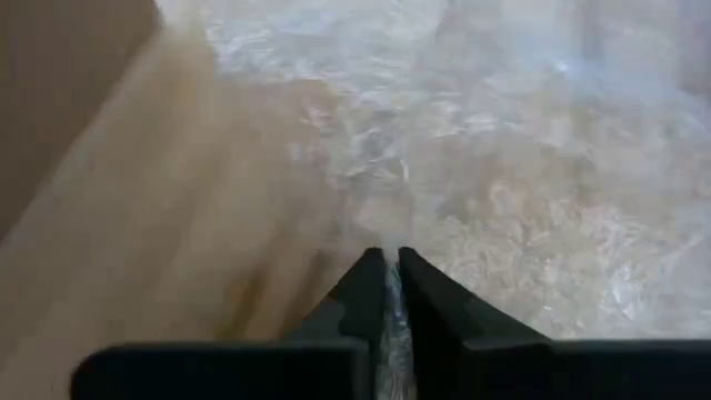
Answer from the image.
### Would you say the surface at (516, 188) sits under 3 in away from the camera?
No

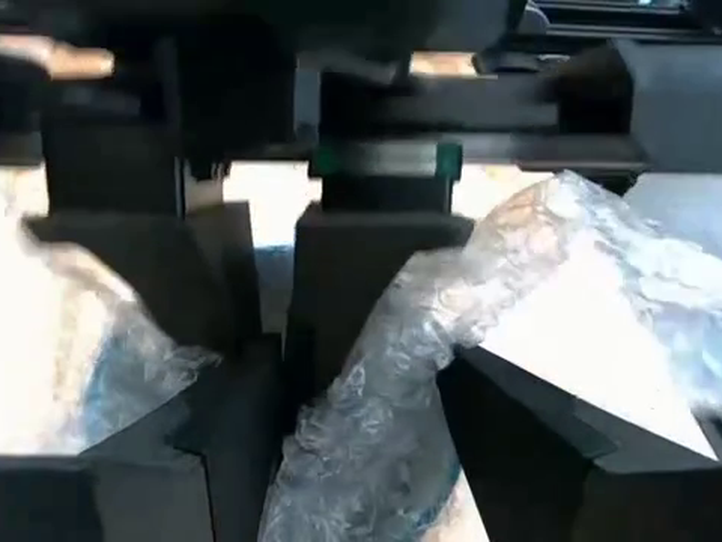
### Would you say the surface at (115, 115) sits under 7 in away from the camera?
Yes

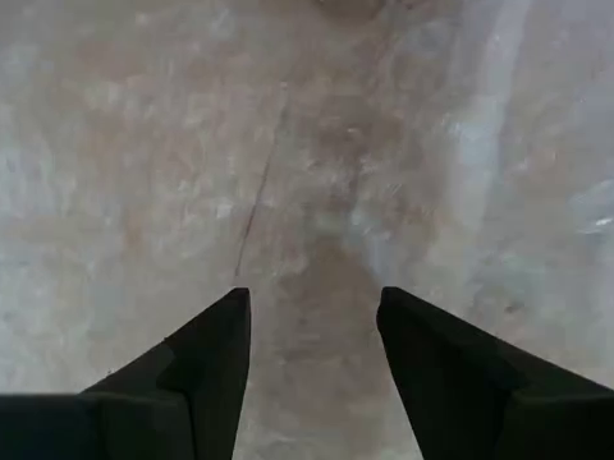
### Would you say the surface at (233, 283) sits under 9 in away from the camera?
Yes

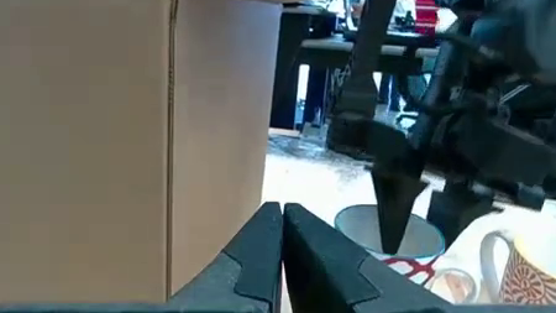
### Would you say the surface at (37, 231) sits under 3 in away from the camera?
No

